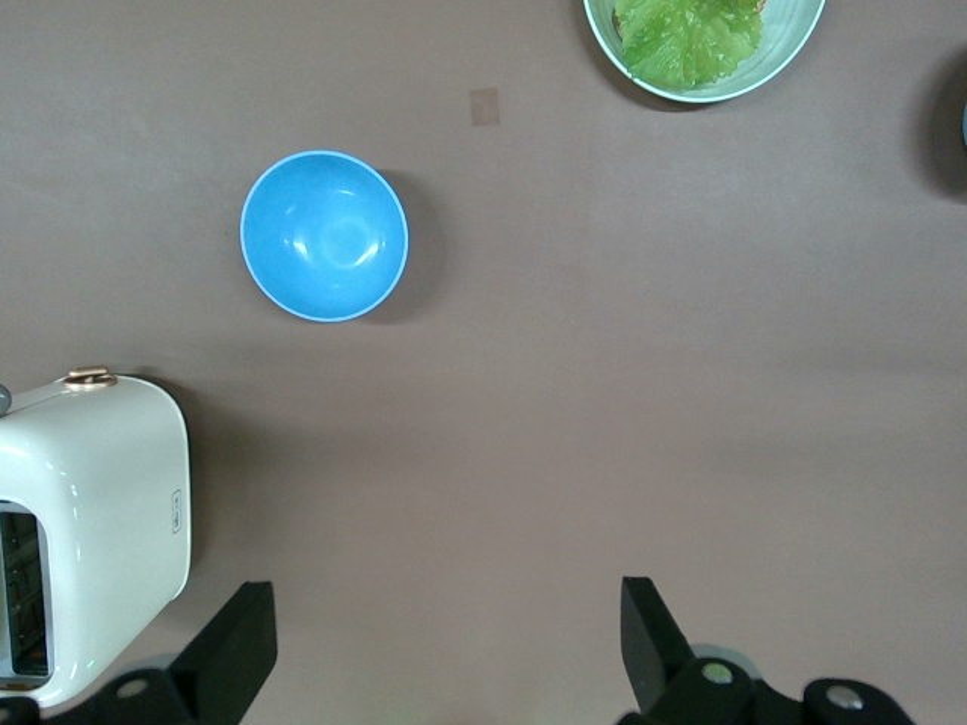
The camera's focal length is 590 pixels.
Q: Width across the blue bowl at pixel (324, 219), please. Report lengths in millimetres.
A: 134 mm
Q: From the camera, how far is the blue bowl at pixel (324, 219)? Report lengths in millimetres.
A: 512 mm
